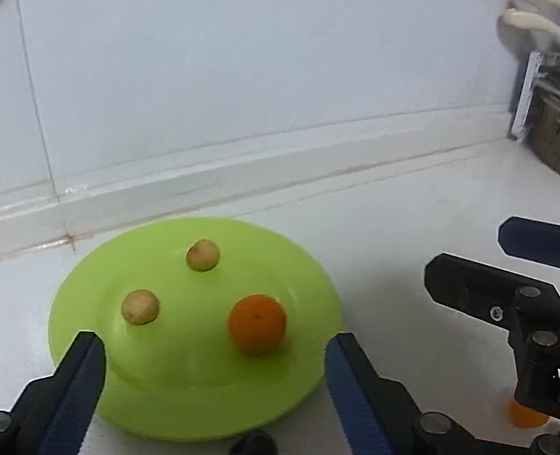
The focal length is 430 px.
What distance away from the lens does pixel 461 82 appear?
1.846 feet

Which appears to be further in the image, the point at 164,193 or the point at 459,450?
the point at 164,193

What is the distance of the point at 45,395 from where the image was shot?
0.078 m

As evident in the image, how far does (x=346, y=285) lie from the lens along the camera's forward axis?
0.363m

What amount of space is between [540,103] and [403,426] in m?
0.701

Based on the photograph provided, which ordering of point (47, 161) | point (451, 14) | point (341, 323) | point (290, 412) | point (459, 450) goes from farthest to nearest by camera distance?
point (451, 14), point (47, 161), point (341, 323), point (290, 412), point (459, 450)

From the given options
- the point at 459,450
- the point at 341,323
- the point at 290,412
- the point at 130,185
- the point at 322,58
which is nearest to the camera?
the point at 459,450

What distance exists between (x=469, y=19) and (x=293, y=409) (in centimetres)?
54.0

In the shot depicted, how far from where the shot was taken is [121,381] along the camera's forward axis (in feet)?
0.833

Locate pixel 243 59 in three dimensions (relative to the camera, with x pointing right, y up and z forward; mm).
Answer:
(-31, 162, 389)

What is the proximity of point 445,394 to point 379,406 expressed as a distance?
0.767 feet

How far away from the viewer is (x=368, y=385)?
91mm

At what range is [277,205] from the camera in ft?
1.492

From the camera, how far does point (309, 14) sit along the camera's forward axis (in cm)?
39.5

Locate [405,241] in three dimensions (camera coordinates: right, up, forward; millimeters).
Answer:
(128, -13, 421)

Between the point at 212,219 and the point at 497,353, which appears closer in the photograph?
the point at 497,353

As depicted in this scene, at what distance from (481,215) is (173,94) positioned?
371 mm

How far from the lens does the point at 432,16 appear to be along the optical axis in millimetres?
471

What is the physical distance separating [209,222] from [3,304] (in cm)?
20.2

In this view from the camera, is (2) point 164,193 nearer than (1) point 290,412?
No

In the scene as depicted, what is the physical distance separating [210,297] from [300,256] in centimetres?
8.4

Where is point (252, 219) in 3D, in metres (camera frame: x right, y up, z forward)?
(-0.028, 0.008, 0.431)

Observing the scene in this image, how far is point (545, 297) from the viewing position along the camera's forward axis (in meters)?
0.104
